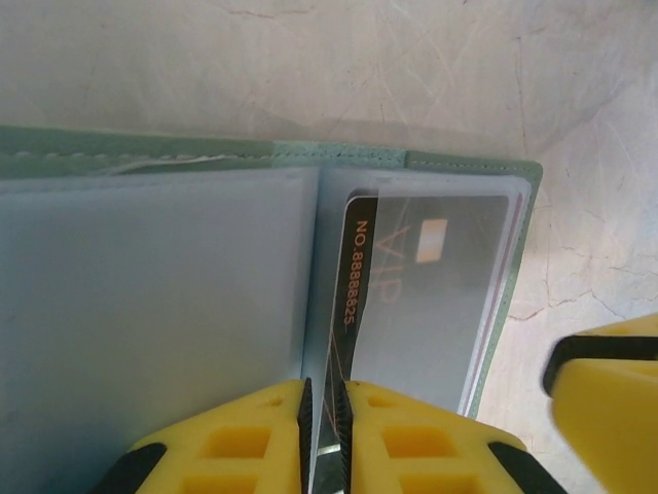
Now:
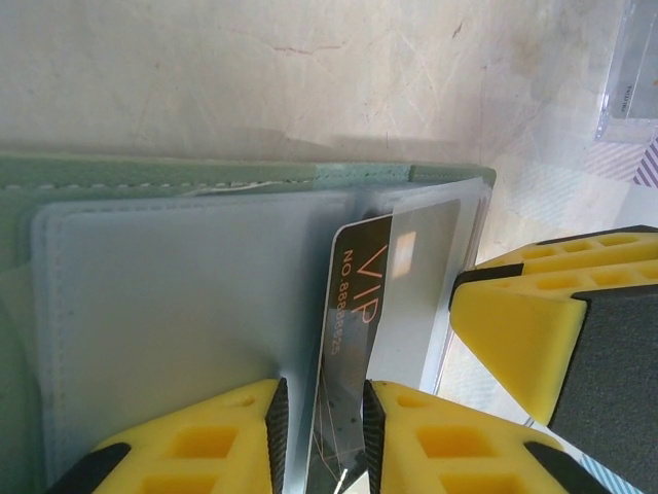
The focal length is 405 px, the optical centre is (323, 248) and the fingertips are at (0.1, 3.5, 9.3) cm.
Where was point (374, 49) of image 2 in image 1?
[354, 15]
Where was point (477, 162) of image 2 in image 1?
[521, 147]
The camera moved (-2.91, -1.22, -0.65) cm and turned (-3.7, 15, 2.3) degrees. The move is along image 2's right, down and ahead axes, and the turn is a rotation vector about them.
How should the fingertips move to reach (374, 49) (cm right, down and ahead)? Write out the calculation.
In image 1: (354, 15)
Lens distortion: small
Corrected for the turn = (354, 15) rotated by (3.7, -15, -2.3) degrees = (235, -25)
Shift in x = 235 - 374 = -139 px
Pixels from centre = 235 - 323 = -88 px
Depth = (focal length · move right - pixels from centre · move ahead) / shift = (405 · (-2.91) - (-88) · (-0.65)) / (-139) = (-1178.55 - 57.2) / (-139) = -1235.75 / (-139) = 8.9 cm
Right of the camera = (x - centre x) · depth / focal length = (374 - 323) · 8.9 / 405 = 1.1 cm
Down from the camera = (y - centre y) · depth / focal length = (49 - 248) · 8.9 / 405 = -4.4 cm
From the fingertips = (right, down, depth) - fingertips = (1.1, -4.4, 8.9) - (0.1, 3.5, 9.3) = (1.0, -7.9, -0.4) cm
Between the fingers? no
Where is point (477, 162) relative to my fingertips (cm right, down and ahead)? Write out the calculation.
In image 1: (521, 147)
Lens distortion: small
Corrected for the turn = (521, 147) rotated by (3.7, -15, -2.3) degrees = (400, 123)
Shift in x = 400 - 477 = -77 px
Pixels from centre = 400 - 323 = 77 px
Depth = (focal length · move right - pixels from centre · move ahead) / shift = (405 · (-2.91) - 77 · (-0.65)) / (-77) = (-1178.55 - (-50.05)) / (-77) = -1128.5 / (-77) = 14.7 cm
Right of the camera = (x - centre x) · depth / focal length = (477 - 323) · 14.7 / 405 = 5.6 cm
Down from the camera = (y - centre y) · depth / focal length = (162 - 248) · 14.7 / 405 = -3.1 cm
From the fingertips = (right, down, depth) - fingertips = (5.6, -3.1, 14.7) - (0.1, 3.5, 9.3) = (5.5, -6.6, 5.4) cm
Between the fingers? no
